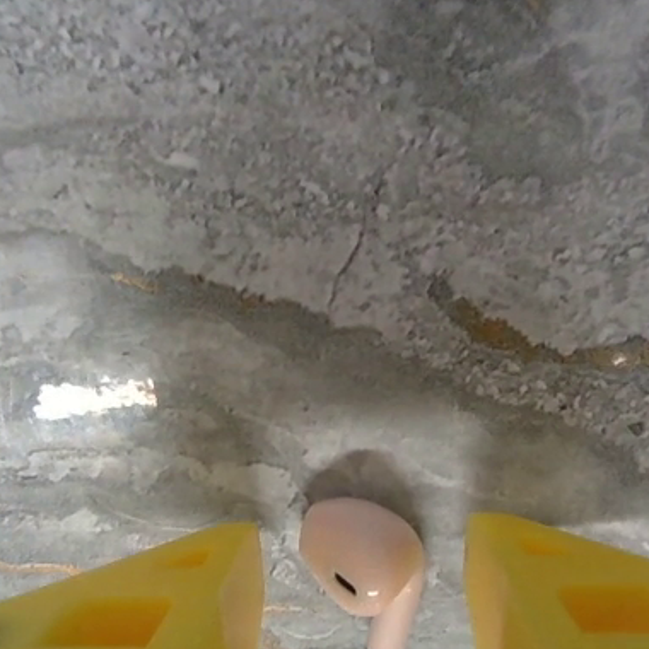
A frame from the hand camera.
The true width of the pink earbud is 1.5 cm.
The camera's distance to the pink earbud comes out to 9.0 cm.
